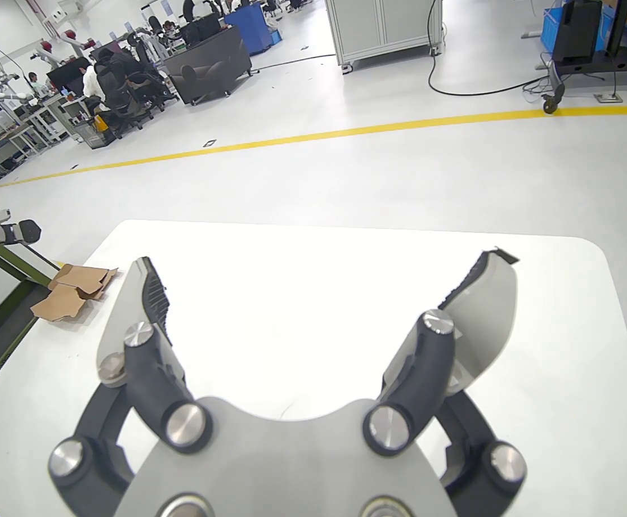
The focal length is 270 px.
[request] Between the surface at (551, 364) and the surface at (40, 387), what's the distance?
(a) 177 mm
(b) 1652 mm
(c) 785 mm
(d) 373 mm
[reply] c
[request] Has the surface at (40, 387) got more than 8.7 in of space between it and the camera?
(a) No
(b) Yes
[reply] b
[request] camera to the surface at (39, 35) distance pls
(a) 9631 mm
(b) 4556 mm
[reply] b
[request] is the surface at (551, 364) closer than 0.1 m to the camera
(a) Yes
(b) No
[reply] b
